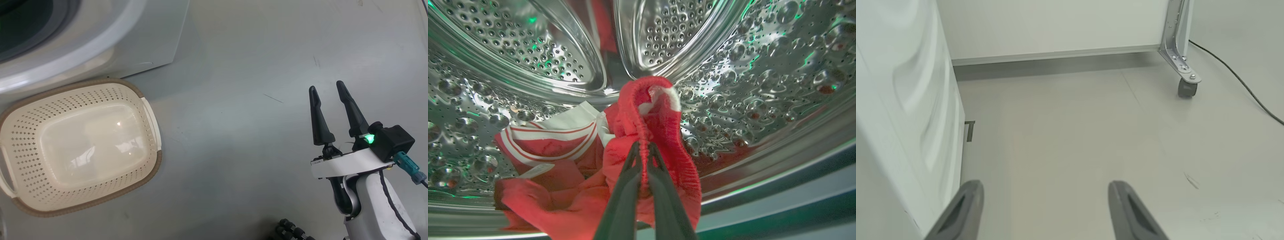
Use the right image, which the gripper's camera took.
depth of the spot at pixel column 913, row 191: 0.341 m
estimated depth of the castor @ column 1187, row 87: 0.886 m
camera-nearest of the spot at pixel column 940, row 150 and the spot at pixel column 1221, row 214: The spot at pixel column 940, row 150
depth reading for the spot at pixel column 1242, row 236: 0.544 m
est. distance the castor @ column 1187, row 87 to the spot at pixel column 1242, row 236: 0.440 m
the spot at pixel column 1223, row 170 camera depth: 0.682 m
